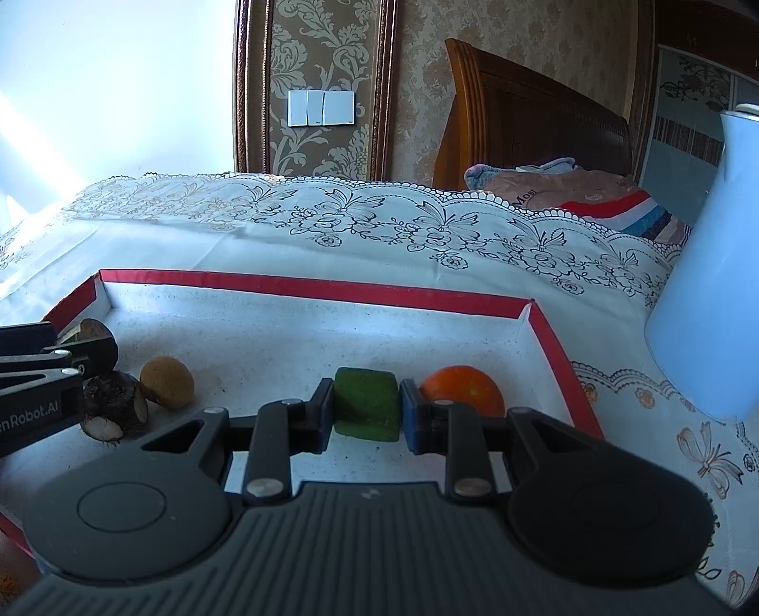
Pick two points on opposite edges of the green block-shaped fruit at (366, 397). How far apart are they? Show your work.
True span ≈ 2.7 cm
Endpoints: (364, 439), (369, 369)
Span in pixels = sqrt((369 - 364)^2 + (439 - 369)^2) = 70 px
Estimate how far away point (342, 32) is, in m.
0.681
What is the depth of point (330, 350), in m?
0.210
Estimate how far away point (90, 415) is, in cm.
12.5
